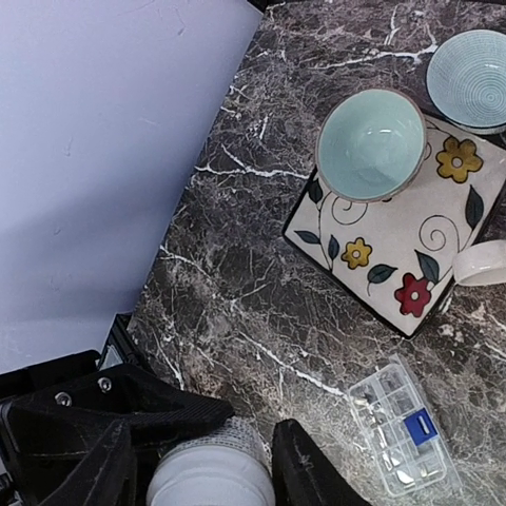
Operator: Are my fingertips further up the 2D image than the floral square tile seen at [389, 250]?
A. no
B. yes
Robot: A
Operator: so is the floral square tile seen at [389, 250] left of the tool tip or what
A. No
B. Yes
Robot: A
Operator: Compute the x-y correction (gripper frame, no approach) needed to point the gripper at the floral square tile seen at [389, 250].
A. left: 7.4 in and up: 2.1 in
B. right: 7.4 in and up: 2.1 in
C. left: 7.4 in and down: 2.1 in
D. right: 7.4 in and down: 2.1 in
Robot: D
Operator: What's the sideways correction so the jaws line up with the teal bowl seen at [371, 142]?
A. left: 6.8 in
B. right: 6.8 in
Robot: B
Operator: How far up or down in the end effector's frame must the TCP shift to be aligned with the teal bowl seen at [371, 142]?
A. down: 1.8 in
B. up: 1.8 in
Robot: B
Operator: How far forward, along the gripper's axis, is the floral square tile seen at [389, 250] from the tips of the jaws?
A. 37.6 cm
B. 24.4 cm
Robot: B
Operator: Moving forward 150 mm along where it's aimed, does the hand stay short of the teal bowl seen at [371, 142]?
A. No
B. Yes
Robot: B
